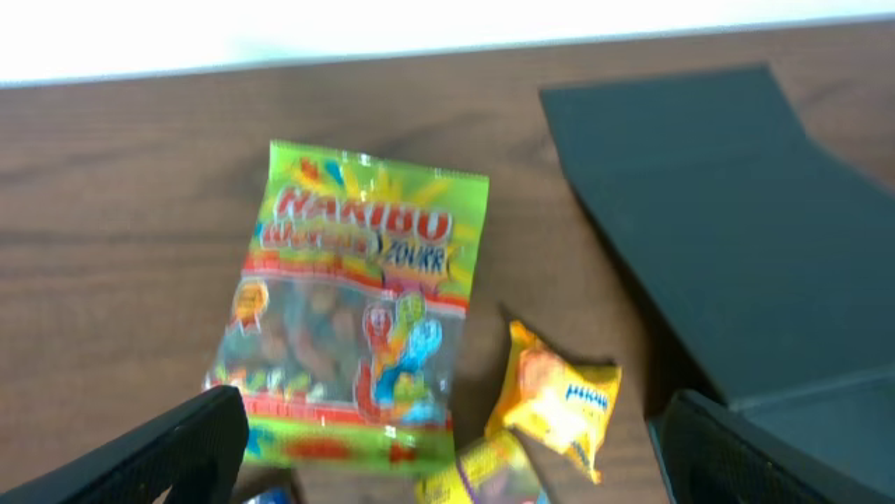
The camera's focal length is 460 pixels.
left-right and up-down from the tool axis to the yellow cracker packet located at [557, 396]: 5.5 cm right and 9.6 cm down
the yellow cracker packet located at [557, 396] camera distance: 23.1 cm
